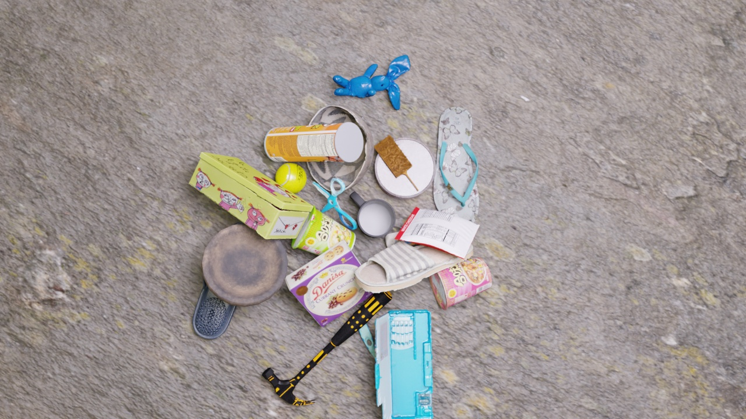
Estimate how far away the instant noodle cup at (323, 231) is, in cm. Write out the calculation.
Edges: (306, 220), (352, 248)
Physical span: about 11.3 cm
Span in pixels = sqrt((352 - 306)^2 + (248 - 220)^2) = 54 px
Focal length: about 530 px
Depth = focal length * physical span / span in pixels = 530 * 11.3 / 54 = 110.9 cm
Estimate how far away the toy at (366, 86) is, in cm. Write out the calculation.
Edges: (334, 93), (408, 57)
Physical span: about 17.8 cm
Span in pixels = sqrt((408 - 334)^2 + (93 - 57)^2) = 82 px
Depth = focal length * physical span / span in pixels = 530 * 17.8 / 82 = 115.0 cm
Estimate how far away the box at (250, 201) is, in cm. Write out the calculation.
Edges: (197, 162), (301, 229)
Physical span: about 24.6 cm
Span in pixels = sqrt((301 - 197)^2 + (229 - 162)^2) = 124 px
Depth = focal length * physical span / span in pixels = 530 * 24.6 / 124 = 105.1 cm
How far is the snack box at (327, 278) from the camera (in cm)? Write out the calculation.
Edges: (298, 301), (360, 263)
Physical span: about 14.9 cm
Span in pixels = sqrt((360 - 298)^2 + (301 - 263)^2) = 73 px
Depth = focal length * physical span / span in pixels = 530 * 14.9 / 73 = 108.2 cm
